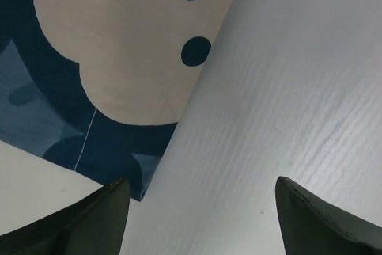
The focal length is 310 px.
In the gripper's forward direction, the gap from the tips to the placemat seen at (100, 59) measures 7 cm.
